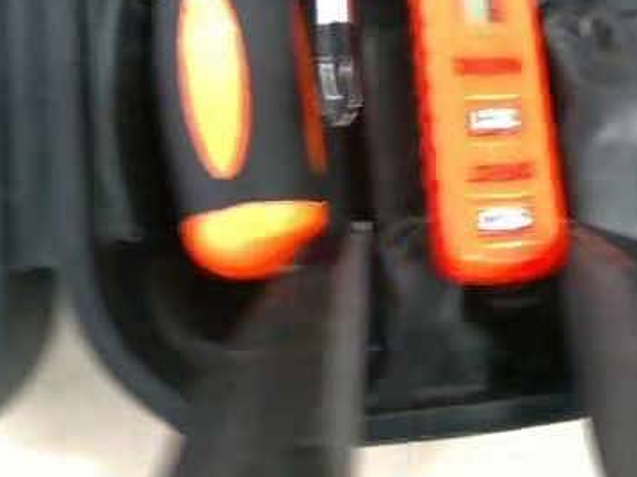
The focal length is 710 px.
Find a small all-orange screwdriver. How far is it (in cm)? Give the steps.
Location: (475, 48)
Edges: (413, 37), (540, 23)
Size in the image = √((540 − 413)² + (37 − 23)²) = 128 px
Actual size ≈ 1.8 cm
Distance from the camera = focal length × actual size / size in the image = 710 × 1.8 / 128 = 10.0 cm
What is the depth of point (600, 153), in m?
0.104
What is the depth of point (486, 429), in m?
0.095
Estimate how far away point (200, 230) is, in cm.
10.0
